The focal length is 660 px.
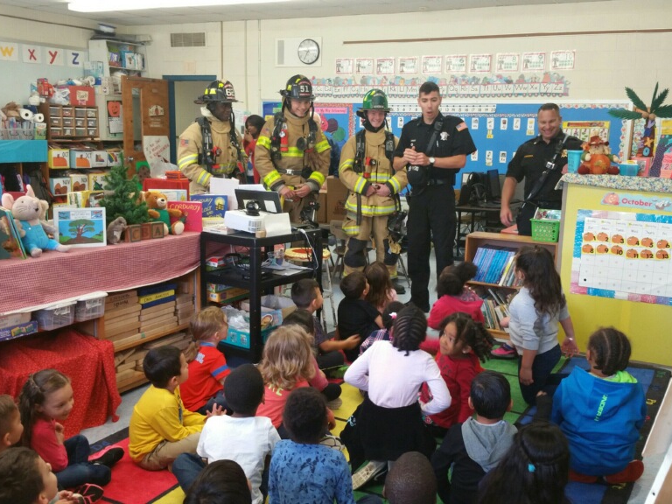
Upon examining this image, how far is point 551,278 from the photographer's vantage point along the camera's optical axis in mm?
3852

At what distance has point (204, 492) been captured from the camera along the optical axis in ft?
6.63

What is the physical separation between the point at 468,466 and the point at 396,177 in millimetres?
3589

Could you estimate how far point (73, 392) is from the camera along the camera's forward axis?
3656mm

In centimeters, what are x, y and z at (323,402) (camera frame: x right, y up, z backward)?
(-5, -56, -248)

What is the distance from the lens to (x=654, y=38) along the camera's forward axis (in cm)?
743

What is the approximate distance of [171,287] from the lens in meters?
4.51

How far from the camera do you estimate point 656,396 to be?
4.10 metres

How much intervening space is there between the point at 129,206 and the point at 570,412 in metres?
2.85

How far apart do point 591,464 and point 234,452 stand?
1.63 meters

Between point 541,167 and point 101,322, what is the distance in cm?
362

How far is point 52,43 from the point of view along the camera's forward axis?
374 inches

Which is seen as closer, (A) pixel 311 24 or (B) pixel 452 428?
(B) pixel 452 428

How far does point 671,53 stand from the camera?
737 centimetres

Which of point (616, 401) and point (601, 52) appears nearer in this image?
point (616, 401)

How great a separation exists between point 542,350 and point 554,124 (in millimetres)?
2277

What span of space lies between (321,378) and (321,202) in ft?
16.3

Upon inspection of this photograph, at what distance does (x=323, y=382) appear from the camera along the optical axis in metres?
3.64

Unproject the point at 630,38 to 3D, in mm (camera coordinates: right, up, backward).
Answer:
(3364, 2434, -7543)

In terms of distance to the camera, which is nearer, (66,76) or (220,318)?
(220,318)

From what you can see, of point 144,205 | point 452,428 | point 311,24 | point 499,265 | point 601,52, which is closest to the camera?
point 452,428

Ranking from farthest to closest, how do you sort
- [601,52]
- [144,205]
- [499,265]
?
[601,52], [499,265], [144,205]

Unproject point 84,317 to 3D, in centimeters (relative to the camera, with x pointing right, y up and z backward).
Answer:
(-144, -37, -381)
